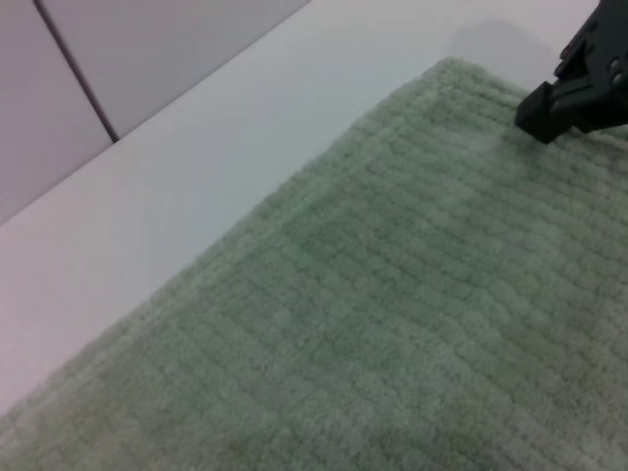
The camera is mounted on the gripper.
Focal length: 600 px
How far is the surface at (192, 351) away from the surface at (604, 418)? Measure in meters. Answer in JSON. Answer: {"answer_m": 0.155}
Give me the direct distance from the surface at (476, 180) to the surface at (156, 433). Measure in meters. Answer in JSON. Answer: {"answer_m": 0.179}
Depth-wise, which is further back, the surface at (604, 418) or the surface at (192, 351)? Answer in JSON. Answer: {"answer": "surface at (192, 351)"}
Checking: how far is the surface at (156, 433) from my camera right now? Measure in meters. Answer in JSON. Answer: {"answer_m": 0.227}
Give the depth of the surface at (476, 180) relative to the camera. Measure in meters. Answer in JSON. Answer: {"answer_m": 0.283}
